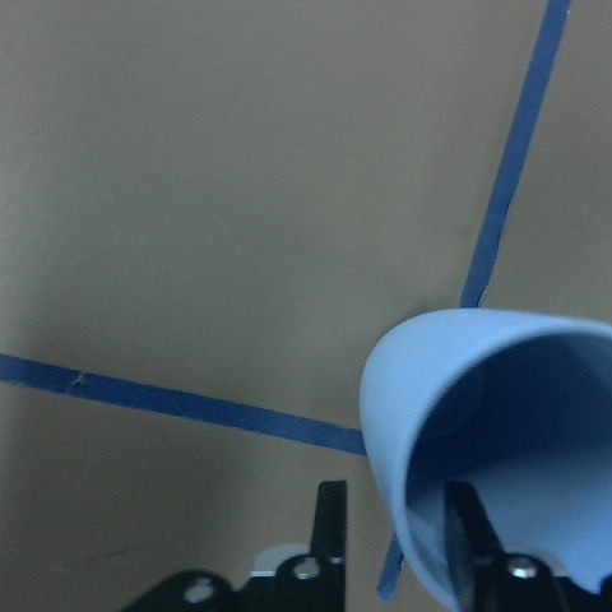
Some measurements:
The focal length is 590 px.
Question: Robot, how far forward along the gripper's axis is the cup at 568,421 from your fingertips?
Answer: That'd be 4.5 cm.

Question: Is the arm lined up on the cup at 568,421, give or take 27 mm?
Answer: No

